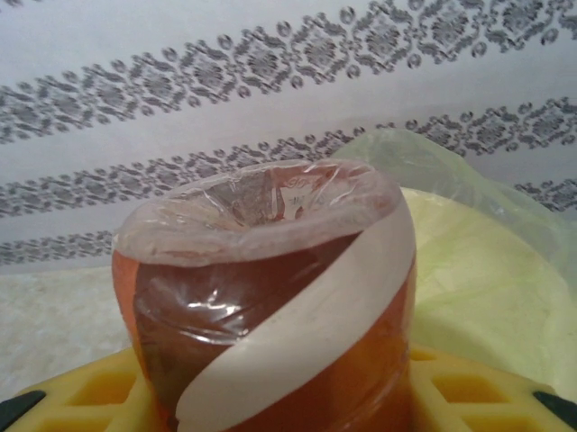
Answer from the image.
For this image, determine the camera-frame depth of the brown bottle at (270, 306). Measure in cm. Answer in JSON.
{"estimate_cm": 4.9}
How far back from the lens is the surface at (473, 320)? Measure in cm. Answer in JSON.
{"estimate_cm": 29.7}
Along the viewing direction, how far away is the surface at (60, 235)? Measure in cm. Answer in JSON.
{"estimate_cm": 62.6}
